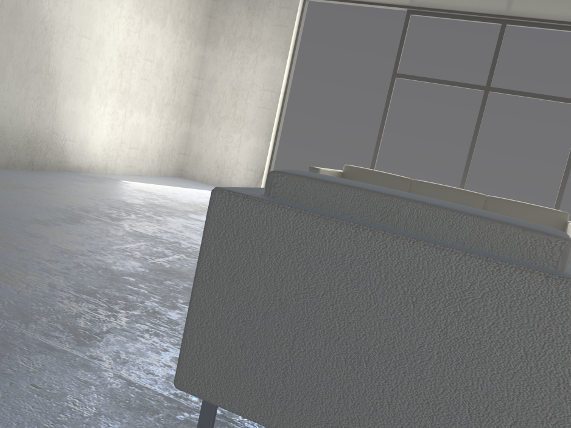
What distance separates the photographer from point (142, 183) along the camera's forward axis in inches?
224

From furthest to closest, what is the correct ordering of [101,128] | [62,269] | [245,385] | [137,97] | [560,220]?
[137,97]
[101,128]
[560,220]
[62,269]
[245,385]

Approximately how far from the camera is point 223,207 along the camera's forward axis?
1.07 meters

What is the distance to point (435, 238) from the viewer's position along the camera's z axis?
985 millimetres

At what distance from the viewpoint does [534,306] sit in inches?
34.2

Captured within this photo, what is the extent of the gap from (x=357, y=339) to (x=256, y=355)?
21 centimetres

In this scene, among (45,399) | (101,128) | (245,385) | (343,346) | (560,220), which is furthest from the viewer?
(101,128)

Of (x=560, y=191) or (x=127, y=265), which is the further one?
(x=560, y=191)

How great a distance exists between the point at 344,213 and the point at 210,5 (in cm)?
650

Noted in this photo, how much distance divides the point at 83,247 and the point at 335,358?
2.02 m

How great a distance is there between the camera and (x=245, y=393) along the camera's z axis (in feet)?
3.51

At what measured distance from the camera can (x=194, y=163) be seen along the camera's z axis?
7.06 m

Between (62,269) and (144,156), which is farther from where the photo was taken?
(144,156)

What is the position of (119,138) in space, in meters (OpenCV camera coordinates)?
(-1.82, -0.83, 5.90)

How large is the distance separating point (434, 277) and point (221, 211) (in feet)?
1.40

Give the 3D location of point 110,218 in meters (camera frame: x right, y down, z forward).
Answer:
(-1.15, 0.03, 3.52)

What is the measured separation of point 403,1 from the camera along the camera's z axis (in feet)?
19.5

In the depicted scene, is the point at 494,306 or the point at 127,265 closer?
the point at 494,306

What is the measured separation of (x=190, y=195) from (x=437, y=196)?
2.54m

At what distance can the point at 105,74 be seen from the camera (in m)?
5.46

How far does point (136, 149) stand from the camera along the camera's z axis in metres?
6.20

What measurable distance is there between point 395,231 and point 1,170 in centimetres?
442

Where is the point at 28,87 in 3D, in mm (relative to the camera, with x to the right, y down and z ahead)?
(-2236, -1098, 4657)
